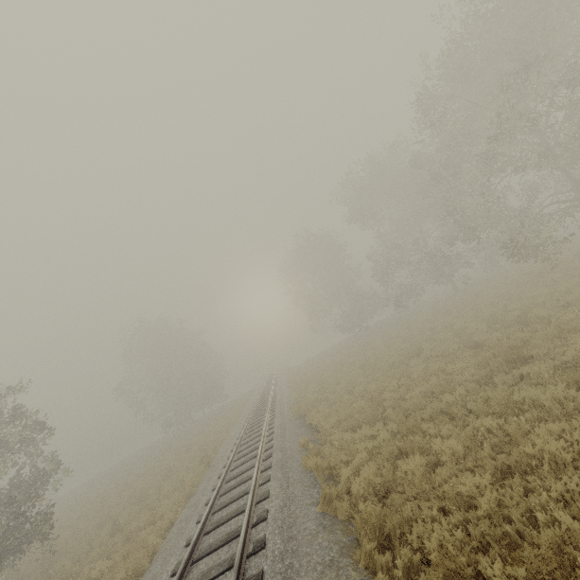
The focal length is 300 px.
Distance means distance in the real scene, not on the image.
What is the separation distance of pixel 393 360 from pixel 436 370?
6.07m

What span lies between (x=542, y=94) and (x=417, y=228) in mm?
14914

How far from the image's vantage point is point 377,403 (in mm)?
12150

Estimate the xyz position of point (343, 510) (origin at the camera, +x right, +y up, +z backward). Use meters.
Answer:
(1.13, -4.63, -6.30)

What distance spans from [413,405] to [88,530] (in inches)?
717

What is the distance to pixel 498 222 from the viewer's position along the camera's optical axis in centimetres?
2058

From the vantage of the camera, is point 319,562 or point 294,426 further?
point 294,426

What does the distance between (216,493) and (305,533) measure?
16.7ft

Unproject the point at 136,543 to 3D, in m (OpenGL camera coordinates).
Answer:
(-5.67, -9.39, -11.17)

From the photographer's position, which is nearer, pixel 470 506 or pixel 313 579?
pixel 313 579

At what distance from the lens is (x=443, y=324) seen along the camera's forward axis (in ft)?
65.8

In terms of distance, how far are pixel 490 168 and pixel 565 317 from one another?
40.4 ft

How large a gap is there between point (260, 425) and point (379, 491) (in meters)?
12.0

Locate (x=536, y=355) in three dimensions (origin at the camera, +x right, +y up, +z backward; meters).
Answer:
(7.46, -1.99, -9.10)

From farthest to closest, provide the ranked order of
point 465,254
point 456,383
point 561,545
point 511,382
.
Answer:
point 465,254 → point 456,383 → point 511,382 → point 561,545

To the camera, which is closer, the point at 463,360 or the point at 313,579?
the point at 313,579

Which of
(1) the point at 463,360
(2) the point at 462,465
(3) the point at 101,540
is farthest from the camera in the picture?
(3) the point at 101,540

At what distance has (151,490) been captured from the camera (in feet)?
58.9

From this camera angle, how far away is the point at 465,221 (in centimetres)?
2227
